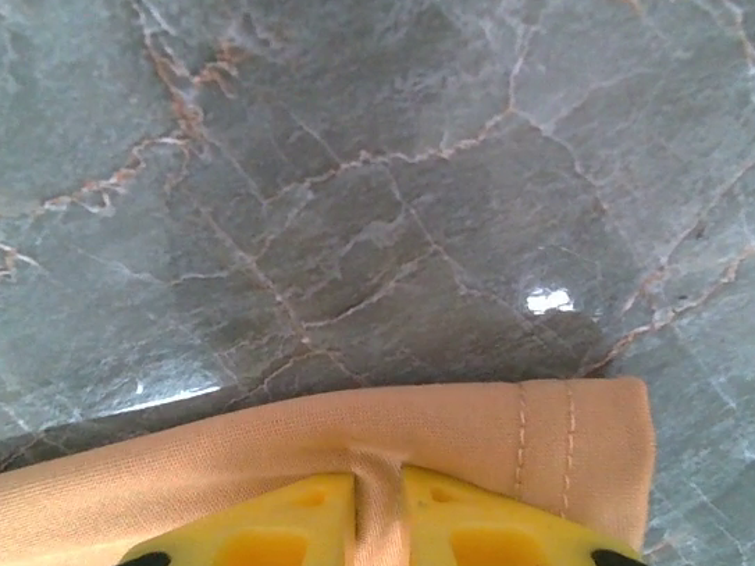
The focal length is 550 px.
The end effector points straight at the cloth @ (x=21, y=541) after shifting 6 cm left and 0 cm down.
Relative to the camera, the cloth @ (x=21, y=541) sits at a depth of 8 cm.
